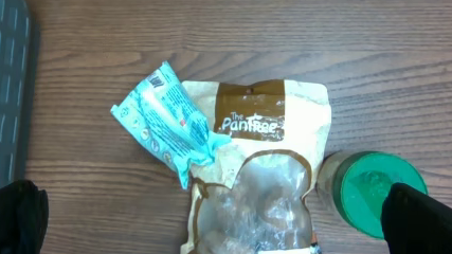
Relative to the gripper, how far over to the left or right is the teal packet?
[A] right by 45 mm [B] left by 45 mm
[B] left by 45 mm
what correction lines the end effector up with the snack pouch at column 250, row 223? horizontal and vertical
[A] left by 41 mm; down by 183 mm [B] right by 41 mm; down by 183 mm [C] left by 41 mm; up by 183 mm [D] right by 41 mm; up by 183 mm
[B] right by 41 mm; down by 183 mm
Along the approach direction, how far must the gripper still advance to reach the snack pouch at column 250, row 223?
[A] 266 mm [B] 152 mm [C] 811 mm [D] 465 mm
[B] 152 mm
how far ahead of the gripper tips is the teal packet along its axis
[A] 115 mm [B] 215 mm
[B] 215 mm
